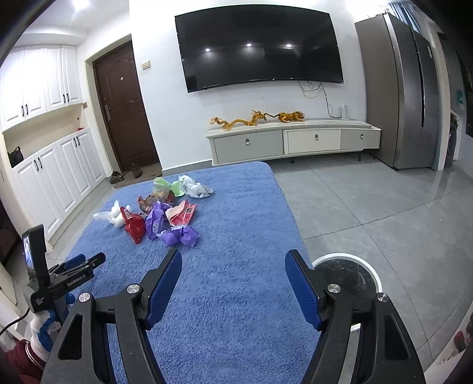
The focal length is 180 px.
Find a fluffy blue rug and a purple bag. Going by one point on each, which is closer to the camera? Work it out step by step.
Fluffy blue rug: at (232, 324), depth: about 18.8 cm
Purple bag: at (156, 219), depth: about 35.1 cm
Comparison: 18.8 < 35.1
Closer to the camera: fluffy blue rug
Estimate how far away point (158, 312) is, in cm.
7.1
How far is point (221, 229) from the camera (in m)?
0.344
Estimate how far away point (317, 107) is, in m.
1.558
